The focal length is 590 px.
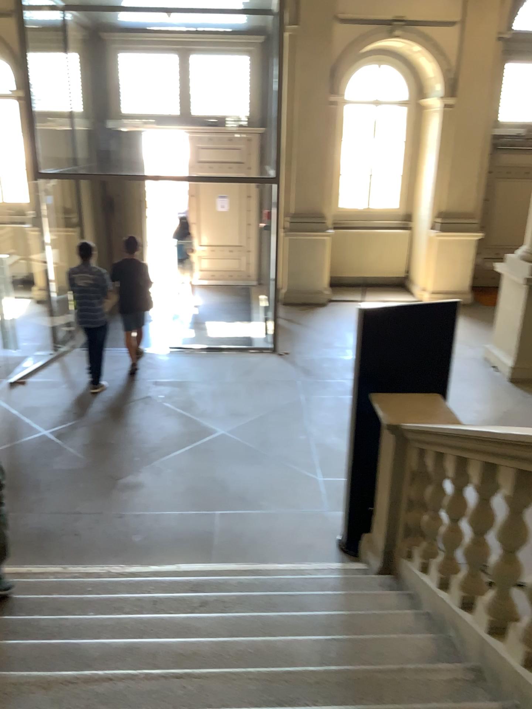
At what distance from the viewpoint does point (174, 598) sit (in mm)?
3254

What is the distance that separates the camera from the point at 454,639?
2652 mm

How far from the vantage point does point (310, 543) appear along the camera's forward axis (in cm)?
431

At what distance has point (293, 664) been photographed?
2.38 metres

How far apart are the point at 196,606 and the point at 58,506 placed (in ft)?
7.08

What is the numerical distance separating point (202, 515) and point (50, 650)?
2136mm

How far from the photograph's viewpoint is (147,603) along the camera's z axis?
124 inches

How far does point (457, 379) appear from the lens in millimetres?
4117

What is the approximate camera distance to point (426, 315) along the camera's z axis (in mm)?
3873

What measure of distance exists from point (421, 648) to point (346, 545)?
1.67 m

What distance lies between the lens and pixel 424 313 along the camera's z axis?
153 inches

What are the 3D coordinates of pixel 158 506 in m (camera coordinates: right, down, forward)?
(-0.87, 1.30, 4.79)

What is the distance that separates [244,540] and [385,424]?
4.95 feet

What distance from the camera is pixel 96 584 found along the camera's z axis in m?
3.44

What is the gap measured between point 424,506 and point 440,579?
41 cm

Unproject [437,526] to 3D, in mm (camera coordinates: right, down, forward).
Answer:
(925, 960, 3168)

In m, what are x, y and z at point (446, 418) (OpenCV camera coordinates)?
(1.05, 0.41, 3.43)
